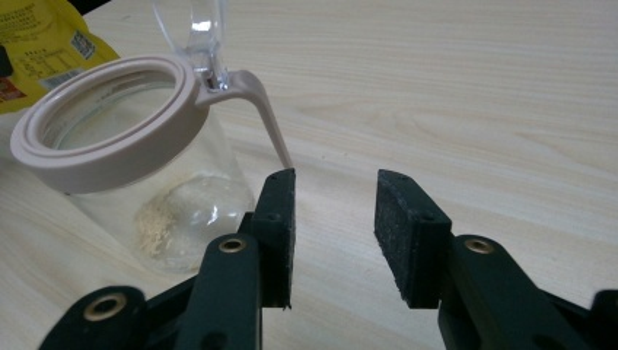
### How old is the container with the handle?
I can't tell its age from the photo.

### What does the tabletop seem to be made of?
Light wood or wood-look laminate.

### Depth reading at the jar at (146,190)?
Approx. 14.1 centimetres

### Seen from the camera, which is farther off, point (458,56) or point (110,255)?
Point (458,56)

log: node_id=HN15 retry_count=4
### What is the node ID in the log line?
The node ID is HN15.

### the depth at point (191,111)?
Approx. 13.2 centimetres

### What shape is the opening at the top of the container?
Round, like a circle.

